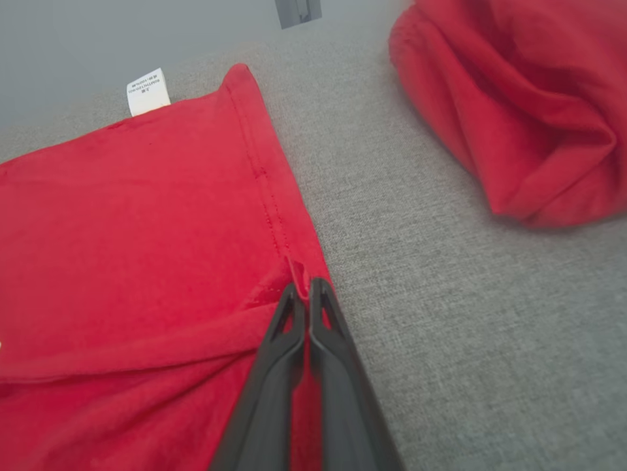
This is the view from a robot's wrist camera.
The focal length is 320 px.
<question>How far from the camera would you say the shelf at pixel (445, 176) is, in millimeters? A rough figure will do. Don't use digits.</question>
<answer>no shelf visible</answer>
